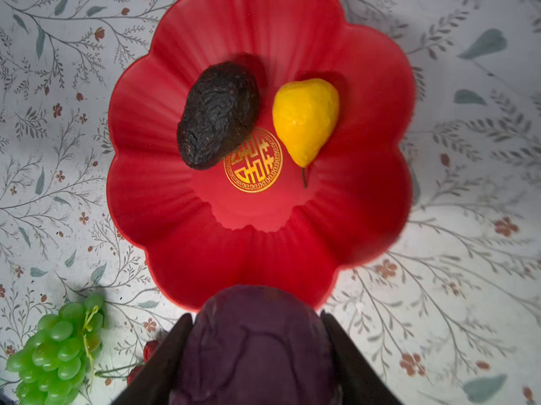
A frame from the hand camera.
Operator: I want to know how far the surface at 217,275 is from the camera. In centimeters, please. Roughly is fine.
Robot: The depth is 20 cm.
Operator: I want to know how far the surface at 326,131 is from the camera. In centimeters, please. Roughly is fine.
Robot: The depth is 17 cm.
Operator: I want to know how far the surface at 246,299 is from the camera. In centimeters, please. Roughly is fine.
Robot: The depth is 7 cm.
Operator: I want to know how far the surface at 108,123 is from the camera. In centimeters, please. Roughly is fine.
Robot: The depth is 20 cm.
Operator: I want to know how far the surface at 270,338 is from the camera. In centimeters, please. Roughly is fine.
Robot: The depth is 6 cm.
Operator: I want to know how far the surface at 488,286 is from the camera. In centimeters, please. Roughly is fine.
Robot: The depth is 19 cm.
